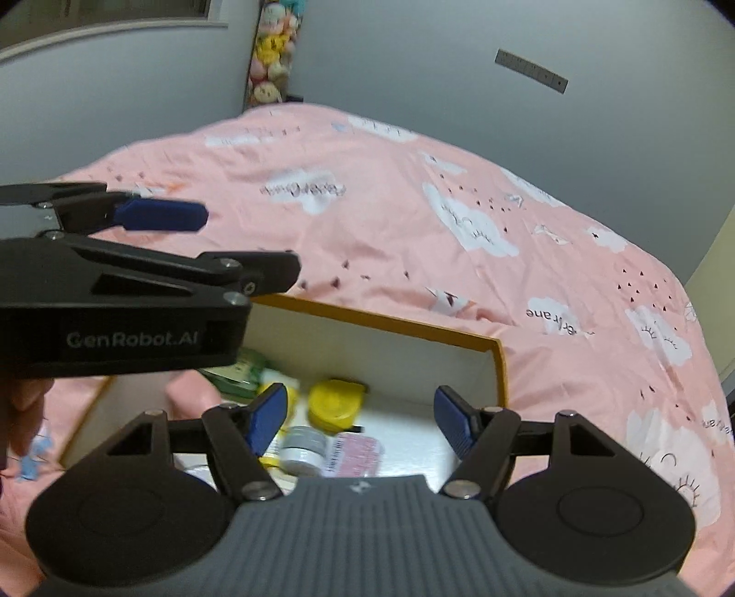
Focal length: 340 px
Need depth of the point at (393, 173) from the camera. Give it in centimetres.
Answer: 63.2cm
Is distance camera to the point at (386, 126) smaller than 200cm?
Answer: Yes
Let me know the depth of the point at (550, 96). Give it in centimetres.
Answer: 143.0cm
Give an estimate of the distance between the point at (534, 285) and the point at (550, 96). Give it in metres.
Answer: 1.578m
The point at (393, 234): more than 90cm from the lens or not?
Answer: No
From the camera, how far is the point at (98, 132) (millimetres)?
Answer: 998mm
